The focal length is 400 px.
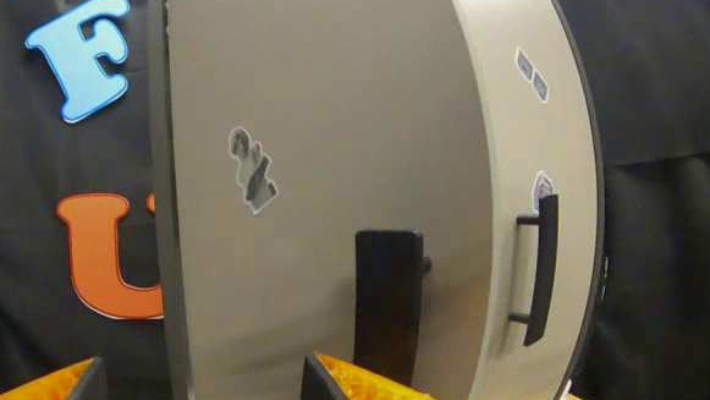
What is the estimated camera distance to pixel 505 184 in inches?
11.13

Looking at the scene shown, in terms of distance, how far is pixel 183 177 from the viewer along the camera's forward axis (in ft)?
1.02

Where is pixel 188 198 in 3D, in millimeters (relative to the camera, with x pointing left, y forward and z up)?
(140, 310, 1)

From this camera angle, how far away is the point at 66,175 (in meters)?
0.69

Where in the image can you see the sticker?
(253, 169)

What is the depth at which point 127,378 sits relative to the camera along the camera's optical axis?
714mm

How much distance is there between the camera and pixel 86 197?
700 millimetres

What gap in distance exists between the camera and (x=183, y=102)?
0.31m

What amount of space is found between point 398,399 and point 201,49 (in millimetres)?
318

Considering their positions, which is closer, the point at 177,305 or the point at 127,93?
the point at 177,305

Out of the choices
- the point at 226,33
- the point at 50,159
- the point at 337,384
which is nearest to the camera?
the point at 337,384

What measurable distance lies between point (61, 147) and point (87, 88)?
17.1 centimetres

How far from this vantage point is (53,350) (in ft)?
2.11

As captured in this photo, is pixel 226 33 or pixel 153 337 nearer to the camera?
pixel 226 33

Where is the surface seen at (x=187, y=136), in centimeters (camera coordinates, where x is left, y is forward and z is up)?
(14.0, 30.6, 6.3)

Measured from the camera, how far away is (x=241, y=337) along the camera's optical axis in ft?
0.96

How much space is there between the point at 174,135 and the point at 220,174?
0.230ft

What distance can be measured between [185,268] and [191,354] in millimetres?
99
